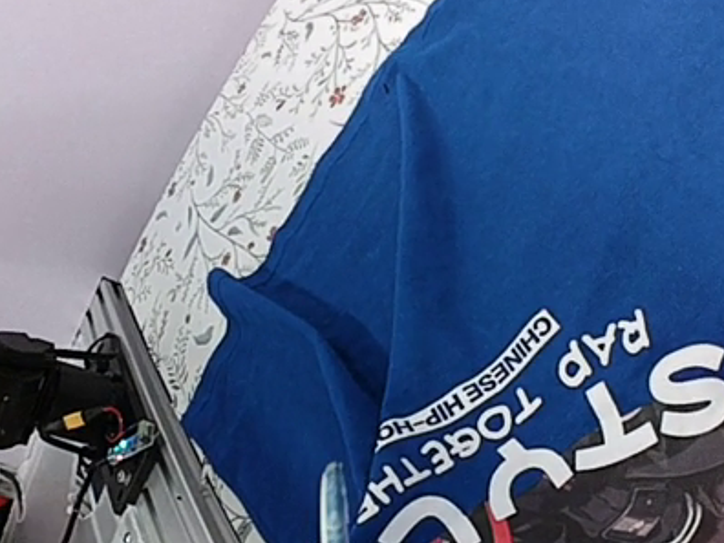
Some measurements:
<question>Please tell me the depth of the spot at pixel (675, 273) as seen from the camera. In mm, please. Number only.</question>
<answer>195</answer>
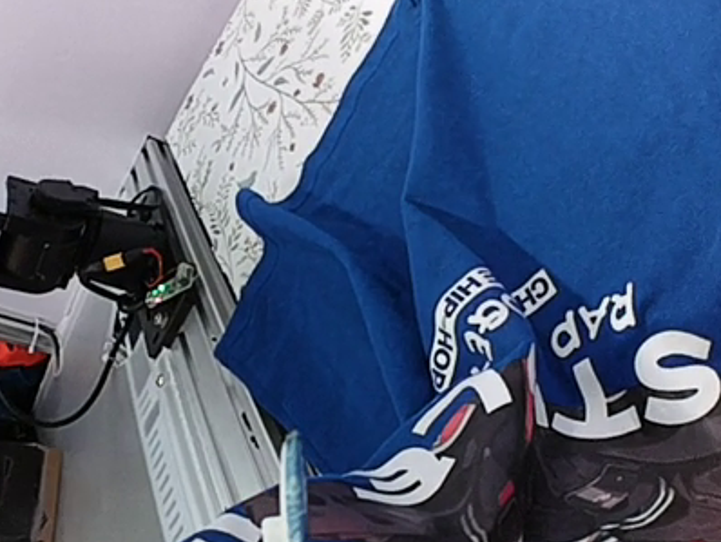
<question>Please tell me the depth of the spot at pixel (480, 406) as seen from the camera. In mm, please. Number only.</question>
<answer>163</answer>
